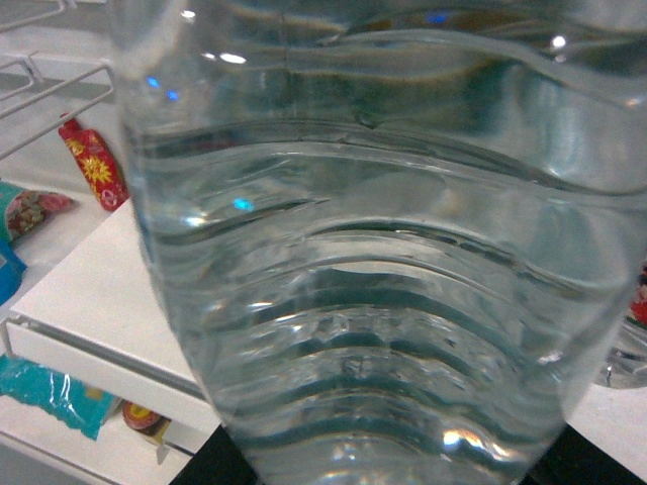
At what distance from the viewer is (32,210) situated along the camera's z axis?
0.687 meters

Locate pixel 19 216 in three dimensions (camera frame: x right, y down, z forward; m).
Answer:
(-0.530, -0.060, 0.680)

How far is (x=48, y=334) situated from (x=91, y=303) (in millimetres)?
33

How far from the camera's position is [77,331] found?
0.279m

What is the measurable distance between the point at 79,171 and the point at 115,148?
0.143 metres

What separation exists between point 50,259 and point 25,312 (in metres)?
0.435

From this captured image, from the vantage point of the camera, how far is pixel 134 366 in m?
0.260

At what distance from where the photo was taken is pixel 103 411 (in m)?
0.464

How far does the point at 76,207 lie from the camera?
743 mm

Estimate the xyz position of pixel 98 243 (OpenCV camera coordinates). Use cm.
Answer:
(-19.6, -0.8, 33.7)

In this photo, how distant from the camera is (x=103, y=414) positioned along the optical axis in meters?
0.464

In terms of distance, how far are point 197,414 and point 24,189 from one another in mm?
705

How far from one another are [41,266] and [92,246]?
40.8cm

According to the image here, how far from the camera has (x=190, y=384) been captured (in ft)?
0.821

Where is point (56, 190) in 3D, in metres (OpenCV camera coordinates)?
(-0.537, -0.120, 0.779)

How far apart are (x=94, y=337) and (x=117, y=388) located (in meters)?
0.038

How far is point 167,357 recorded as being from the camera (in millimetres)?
261

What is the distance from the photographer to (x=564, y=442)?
70 mm
